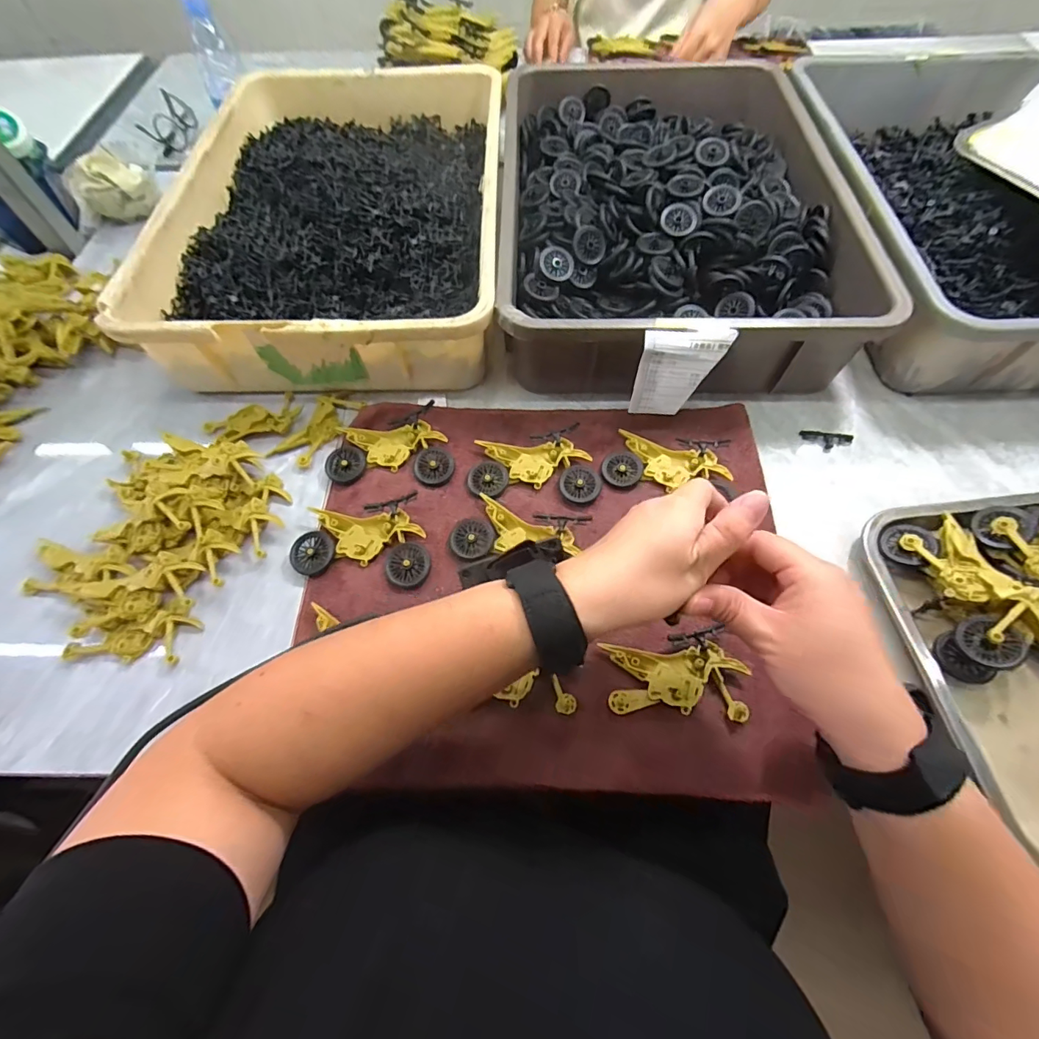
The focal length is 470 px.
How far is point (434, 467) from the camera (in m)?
0.436
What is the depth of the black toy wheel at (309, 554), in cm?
40.5
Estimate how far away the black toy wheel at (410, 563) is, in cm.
39.2
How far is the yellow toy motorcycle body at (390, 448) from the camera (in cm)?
44.9
